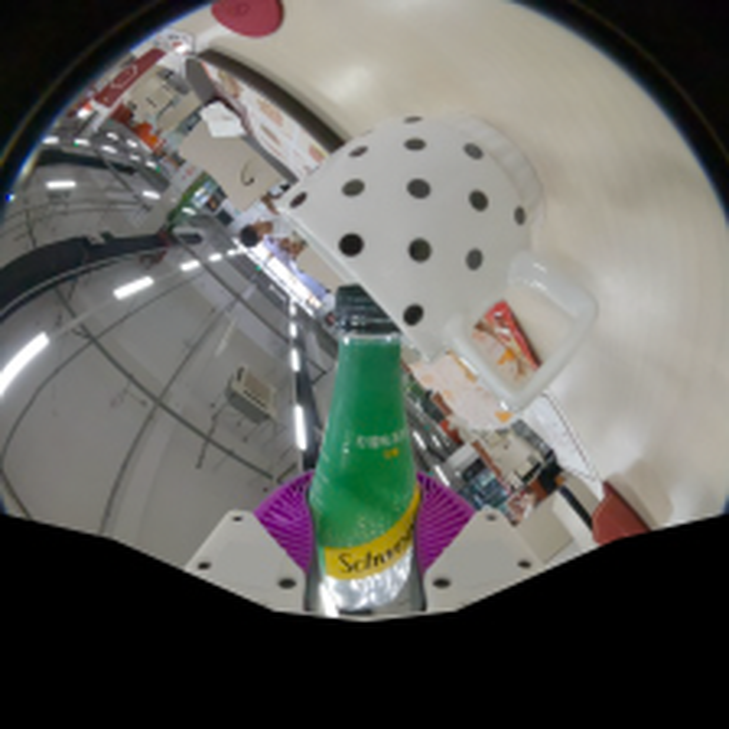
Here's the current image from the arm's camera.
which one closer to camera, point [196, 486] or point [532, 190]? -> Point [532, 190].
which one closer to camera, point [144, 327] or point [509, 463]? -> Point [509, 463].
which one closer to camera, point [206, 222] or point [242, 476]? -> Point [242, 476].
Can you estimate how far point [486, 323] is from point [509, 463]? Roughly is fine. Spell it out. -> Ten feet.
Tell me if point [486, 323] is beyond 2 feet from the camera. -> No.
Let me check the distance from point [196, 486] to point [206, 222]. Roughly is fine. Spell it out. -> Twenty-one feet.
